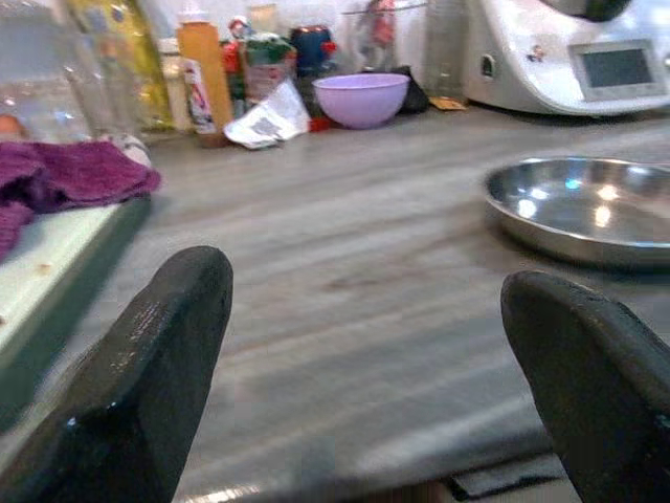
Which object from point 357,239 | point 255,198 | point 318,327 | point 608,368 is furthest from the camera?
point 255,198

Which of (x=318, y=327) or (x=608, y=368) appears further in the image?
(x=318, y=327)

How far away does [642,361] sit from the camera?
6.1 centimetres

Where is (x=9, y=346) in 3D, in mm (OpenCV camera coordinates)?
(-148, 43, 189)

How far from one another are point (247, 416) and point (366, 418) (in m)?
0.050

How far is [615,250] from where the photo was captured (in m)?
0.233

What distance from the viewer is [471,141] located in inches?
20.37

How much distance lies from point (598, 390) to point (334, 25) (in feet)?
2.437

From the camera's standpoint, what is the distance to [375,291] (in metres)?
0.247

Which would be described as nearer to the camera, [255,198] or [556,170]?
[556,170]

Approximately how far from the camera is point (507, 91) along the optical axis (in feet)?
1.983

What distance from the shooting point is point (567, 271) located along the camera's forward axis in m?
0.253

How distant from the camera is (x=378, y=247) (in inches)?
11.57

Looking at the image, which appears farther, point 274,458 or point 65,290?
point 65,290

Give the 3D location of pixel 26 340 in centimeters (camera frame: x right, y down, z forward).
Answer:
(-14.5, 4.1, 19.4)

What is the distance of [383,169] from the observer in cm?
44.7

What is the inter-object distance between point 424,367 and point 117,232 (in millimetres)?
245

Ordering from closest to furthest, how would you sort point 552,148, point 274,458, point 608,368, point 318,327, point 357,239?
1. point 608,368
2. point 274,458
3. point 318,327
4. point 357,239
5. point 552,148

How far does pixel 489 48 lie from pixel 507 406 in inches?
22.95

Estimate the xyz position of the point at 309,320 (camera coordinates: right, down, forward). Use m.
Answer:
(-0.015, 0.037, 0.228)

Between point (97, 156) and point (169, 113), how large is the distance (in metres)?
0.298

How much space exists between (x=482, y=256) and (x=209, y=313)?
22.4 centimetres

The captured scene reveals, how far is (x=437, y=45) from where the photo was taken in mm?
743
